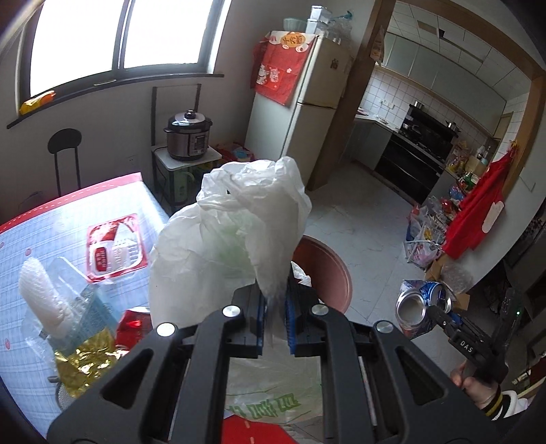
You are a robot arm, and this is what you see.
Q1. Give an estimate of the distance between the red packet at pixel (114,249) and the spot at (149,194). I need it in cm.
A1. Looks like 21.2 cm.

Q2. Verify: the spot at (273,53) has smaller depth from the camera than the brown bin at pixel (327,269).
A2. no

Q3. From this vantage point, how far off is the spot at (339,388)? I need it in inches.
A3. The spot at (339,388) sits about 1.6 in away.

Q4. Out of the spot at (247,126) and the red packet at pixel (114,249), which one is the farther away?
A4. The spot at (247,126) is the farther one.

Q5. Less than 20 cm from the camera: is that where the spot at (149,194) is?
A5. no

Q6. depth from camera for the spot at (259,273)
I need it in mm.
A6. Estimated at 91 mm.

